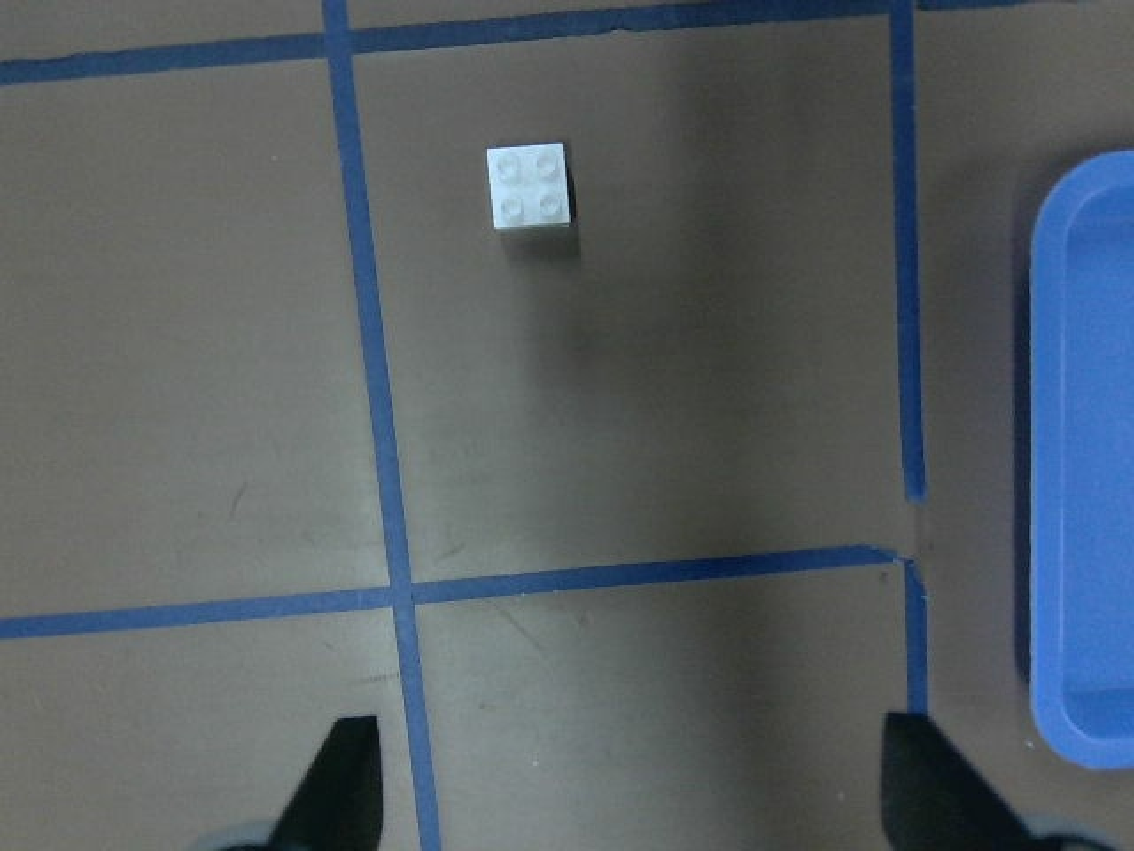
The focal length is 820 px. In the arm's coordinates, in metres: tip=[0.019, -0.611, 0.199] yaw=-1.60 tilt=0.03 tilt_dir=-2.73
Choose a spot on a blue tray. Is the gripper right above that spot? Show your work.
Blue tray: at (1085, 229)
Going straight down, the gripper lands at: (594, 496)
Gap right in the image ≈ 0.210 m
Gap up in the image ≈ 0.115 m
Image right, in the arm's axes = (cos(yaw), sin(yaw)) = (cos(-1.60), sin(-1.60)) = (-0.029, -1.000)
Image up, in the arm's axes = (-sin(yaw), cos(yaw)) = (1.000, -0.029)
Move = gap right × image right + gap up × image up = 0.210 × (-0.029, -1.000) + 0.115 × (1.000, -0.029) = (0.109, -0.213) m
Target = tip + move = (0.019, -0.611) + (0.109, -0.213) = (0.128, -0.824) m
Length of the move = √(0.109² + (-0.213)²) = 0.239 m
Lined up (within 0.02 m)? 0.239 ≥ 0.02, so no
